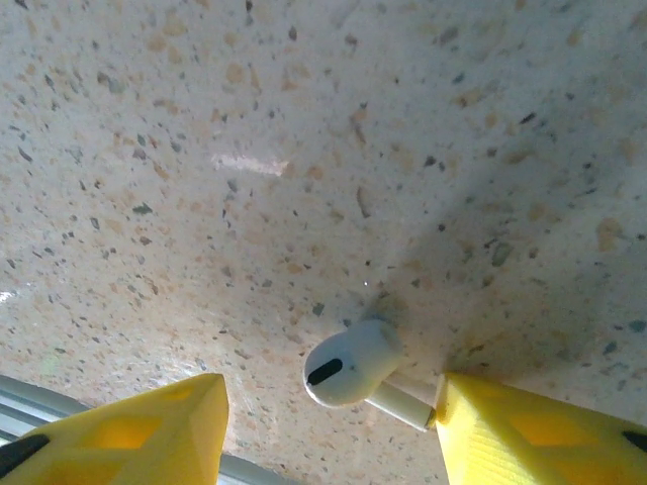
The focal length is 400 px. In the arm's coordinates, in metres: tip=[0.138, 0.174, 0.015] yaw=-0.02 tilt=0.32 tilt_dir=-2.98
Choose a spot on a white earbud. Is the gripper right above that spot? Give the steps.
White earbud: at (347, 368)
Where the gripper would land: (330, 393)
Gap right in the picture ≈ 0.005 m
Gap up in the picture ≈ 0.013 m
Picture right, in the arm's axes = (cos(yaw), sin(yaw)) = (cos(-0.02), sin(-0.02)) = (1.000, -0.020)
Picture up, in the arm's axes = (-sin(yaw), cos(yaw)) = (0.020, 1.000)
Move = gap right · picture right + gap up · picture up = 0.005 · (1.000, -0.020) + 0.013 · (0.020, 1.000) = (0.005, 0.013) m
Target = tip + move = (0.138, 0.174) + (0.005, 0.013) = (0.143, 0.187) m
Distance to move = √(0.005² + 0.013²) = 0.014 m
Lined up (within 0.02 m)? 0.014 < 0.02, so yes
